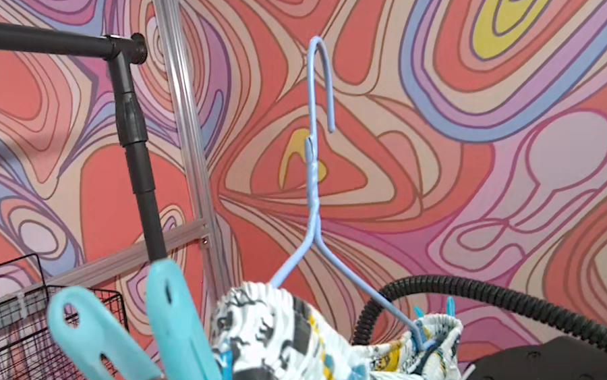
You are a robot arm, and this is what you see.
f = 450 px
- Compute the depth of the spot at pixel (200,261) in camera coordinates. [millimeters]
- 906 mm
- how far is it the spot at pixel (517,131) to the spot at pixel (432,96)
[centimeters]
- 12 cm
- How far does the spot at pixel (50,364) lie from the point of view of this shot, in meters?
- 0.57 m
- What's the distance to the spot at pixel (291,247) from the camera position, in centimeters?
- 87 cm
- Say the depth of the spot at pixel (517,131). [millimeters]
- 712 mm
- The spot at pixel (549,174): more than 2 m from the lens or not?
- No
